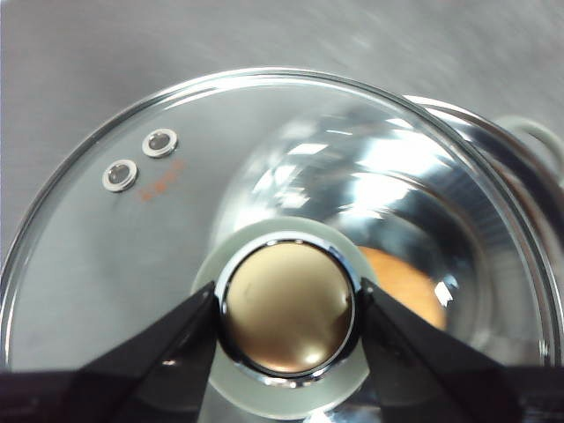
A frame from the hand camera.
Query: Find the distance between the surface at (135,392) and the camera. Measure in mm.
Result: approx. 71 millimeters
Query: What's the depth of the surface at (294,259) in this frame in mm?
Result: approx. 113 millimeters
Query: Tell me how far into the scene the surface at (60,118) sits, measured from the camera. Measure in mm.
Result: approx. 423 millimeters
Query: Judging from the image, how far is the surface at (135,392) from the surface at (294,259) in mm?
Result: approx. 54 millimeters
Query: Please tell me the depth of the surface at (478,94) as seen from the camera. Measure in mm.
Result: approx. 446 millimeters
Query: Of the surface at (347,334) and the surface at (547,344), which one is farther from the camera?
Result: the surface at (547,344)
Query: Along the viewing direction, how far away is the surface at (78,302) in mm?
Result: approx. 166 millimeters
